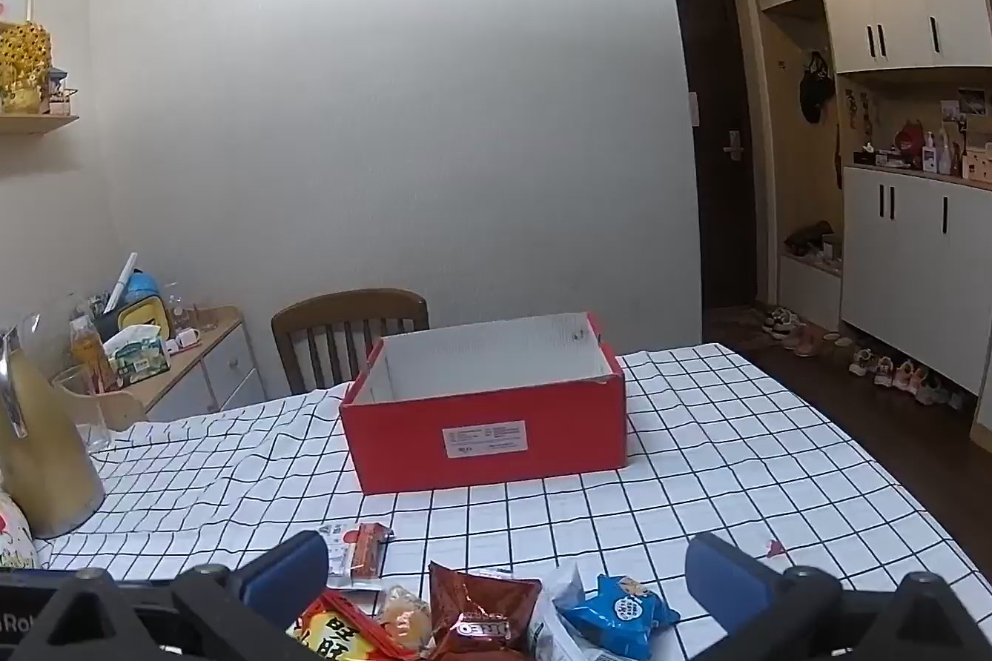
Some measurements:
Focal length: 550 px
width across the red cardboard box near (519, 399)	27.3 cm
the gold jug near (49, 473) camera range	51.8 cm
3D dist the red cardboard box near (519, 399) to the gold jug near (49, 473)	60.1 cm
